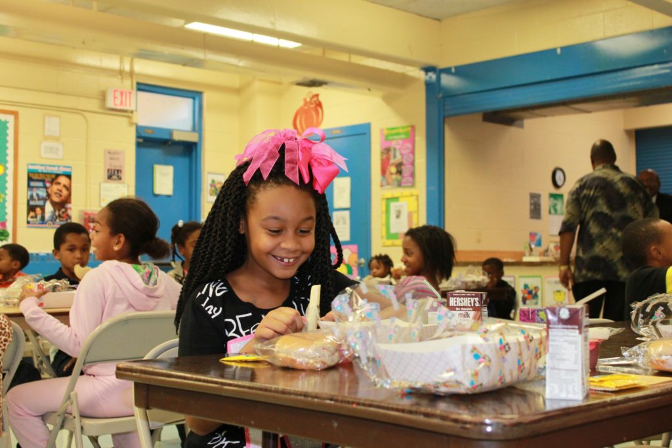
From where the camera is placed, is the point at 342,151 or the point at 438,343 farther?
the point at 342,151

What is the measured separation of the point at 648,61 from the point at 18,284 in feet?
13.6

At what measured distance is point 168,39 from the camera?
18.0 ft

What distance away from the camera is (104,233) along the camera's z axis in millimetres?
2973

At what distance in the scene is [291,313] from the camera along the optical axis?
135 centimetres

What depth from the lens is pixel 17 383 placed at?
3285 mm

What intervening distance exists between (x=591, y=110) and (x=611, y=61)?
4.01ft

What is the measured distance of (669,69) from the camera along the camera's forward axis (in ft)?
17.2

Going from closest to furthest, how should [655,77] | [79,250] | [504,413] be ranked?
[504,413] → [79,250] → [655,77]

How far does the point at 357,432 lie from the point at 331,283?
0.94 metres

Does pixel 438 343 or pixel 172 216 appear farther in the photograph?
pixel 172 216

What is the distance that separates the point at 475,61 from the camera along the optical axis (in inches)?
251

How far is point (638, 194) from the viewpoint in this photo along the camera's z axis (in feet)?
15.4

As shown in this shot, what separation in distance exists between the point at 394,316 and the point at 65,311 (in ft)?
6.95

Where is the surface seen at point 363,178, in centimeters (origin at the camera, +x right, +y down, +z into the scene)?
(24, -41, 716)

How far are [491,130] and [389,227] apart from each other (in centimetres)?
125

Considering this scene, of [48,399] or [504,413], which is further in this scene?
[48,399]

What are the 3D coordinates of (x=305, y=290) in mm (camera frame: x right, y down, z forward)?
(-69, 152, 1831)

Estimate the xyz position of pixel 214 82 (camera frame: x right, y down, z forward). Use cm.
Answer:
(-119, -138, 786)

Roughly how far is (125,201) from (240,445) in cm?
175

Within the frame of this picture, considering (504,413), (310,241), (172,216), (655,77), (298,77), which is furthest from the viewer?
(172,216)

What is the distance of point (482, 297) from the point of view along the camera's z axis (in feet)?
4.66

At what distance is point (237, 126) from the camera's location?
316 inches
